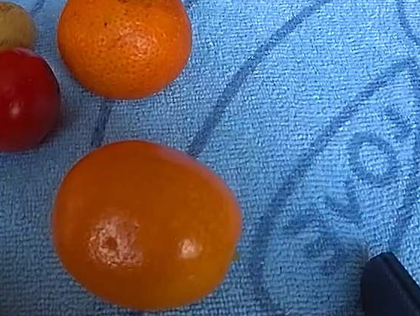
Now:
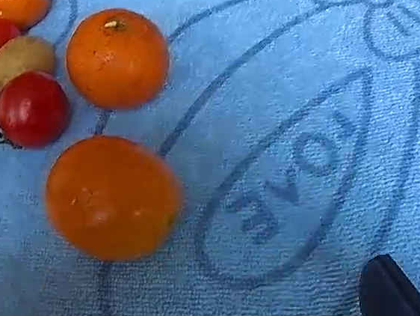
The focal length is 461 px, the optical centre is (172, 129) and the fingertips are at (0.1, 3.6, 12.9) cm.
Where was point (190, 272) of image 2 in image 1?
[250, 315]
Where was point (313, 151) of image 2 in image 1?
[370, 156]
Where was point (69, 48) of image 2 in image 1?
[61, 18]
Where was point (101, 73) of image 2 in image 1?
[114, 51]
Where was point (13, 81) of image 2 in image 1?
out of view
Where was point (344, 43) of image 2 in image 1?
[381, 28]
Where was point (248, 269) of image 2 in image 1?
[319, 306]
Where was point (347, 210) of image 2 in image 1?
[416, 226]
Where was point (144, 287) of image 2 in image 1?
out of view
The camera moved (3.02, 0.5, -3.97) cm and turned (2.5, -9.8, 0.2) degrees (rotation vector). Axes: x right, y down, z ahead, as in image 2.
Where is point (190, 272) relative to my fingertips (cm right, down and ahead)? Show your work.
Match in image 1: (250, 315)
Lens distortion: noticeable, but triangulation still works here
Corrected for the turn = (250, 315) rotated by (-2.5, 9.8, -0.2) degrees = (338, 348)
Disparity in x = 338 − 190 = 148 px
Pixels from centre = 338 − 172 = 166 px
Depth = (focal length × move right − pixels from centre × move ahead) / disparity = (461 × 3.02 − 166 × (-3.97)) / 148 = (1392.22 − (-659.02)) / 148 = 2051.24 / 148 = 13.9 cm
Right of the camera ≈ 0.6 cm
Down from the camera ≈ 4.5 cm
From the fingertips = (right, down, depth) − fingertips = (0.6, 4.5, 13.9) − (0.1, 3.6, 12.9) = (0.5, 0.9, 1.0) cm
Would closing now pinch that exact spot? maybe
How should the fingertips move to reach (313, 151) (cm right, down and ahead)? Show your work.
Match in image 1: (370, 156)
Lens distortion: noticeable, but triangulation still works here
Corrected for the turn = (370, 156) rotated by (-2.5, 9.8, -0.2) degrees = (473, 179)
Disparity in x = 473 − 313 = 160 px
Pixels from centre = 473 − 172 = 301 px
Depth = (focal length × move right − pixels from centre × move ahead) / disparity = (461 × 3.02 − 301 × (-3.97)) / 160 = (1392.22 − (-1194.97)) / 160 = 2587.19 / 160 = 16.2 cm
Right of the camera ≈ 5.1 cm
Down from the camera ≈ 0.8 cm
From the fingertips = (right, down, depth) − fingertips = (5.1, 0.8, 16.2) − (0.1, 3.6, 12.9) = (5.0, -2.8, 3.3) cm
Would closing now pinch that exact spot? no
